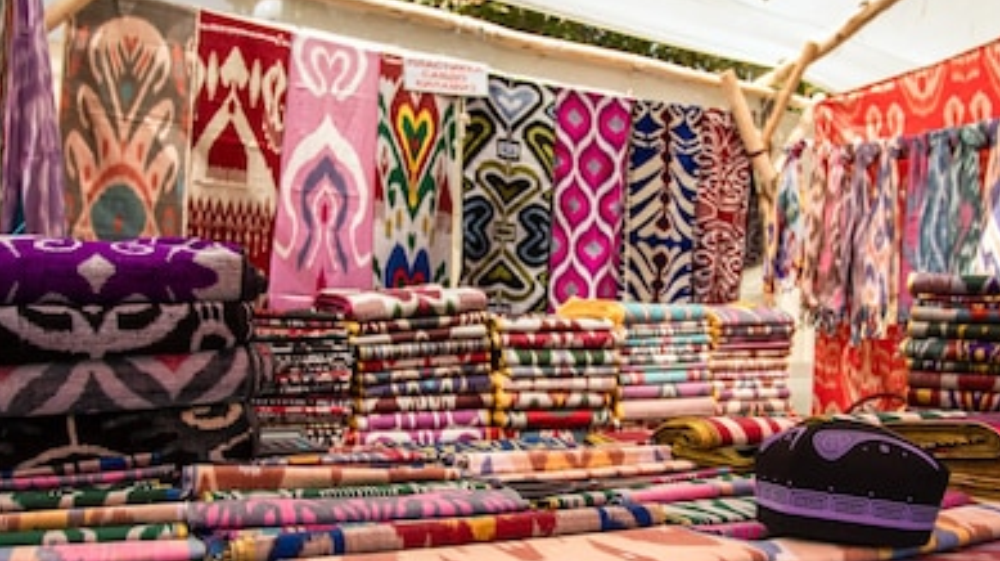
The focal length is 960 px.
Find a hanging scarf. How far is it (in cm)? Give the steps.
Location: (587, 196)
Edge pixels: (582, 294), (595, 93)
Size in the image = √((595 − 582)² + (294 − 93)²) = 201 px
Real size ≈ 78.2 cm
Distance from the camera = focal length × real size / size in the image = 960 × 78.2 / 201 = 373.5 cm
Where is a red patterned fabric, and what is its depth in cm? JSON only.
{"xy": [993, 93], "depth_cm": 383.8}
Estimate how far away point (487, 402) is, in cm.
278.5
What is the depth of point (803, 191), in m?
4.320
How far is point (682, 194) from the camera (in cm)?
395.5
